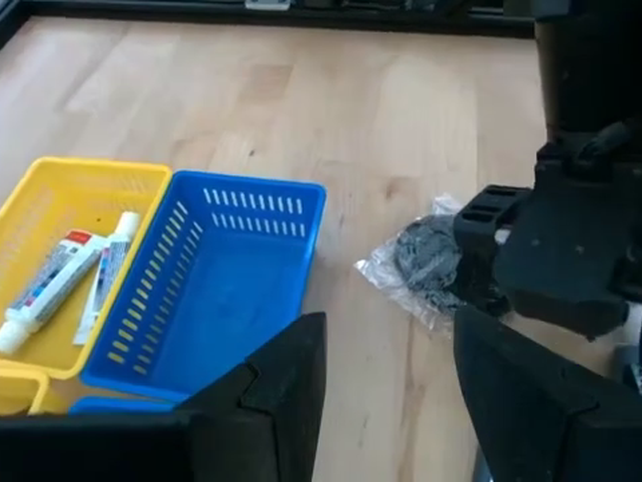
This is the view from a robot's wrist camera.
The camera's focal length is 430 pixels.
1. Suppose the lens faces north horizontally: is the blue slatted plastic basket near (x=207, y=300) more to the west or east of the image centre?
West
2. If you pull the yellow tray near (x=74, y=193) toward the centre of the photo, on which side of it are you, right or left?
Right
